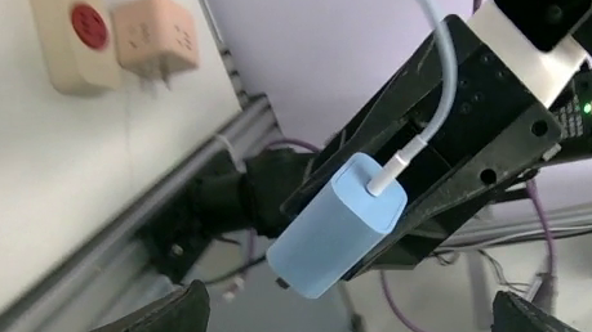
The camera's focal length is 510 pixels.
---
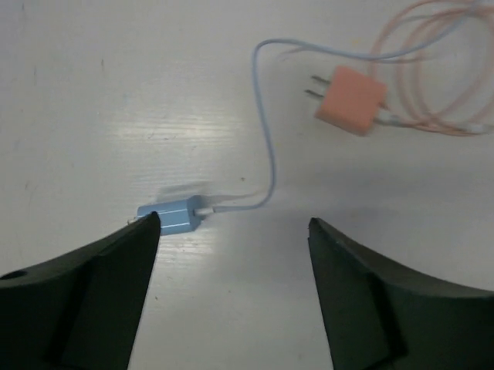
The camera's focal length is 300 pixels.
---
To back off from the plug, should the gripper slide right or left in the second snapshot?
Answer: left
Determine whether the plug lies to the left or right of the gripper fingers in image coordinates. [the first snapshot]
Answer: left
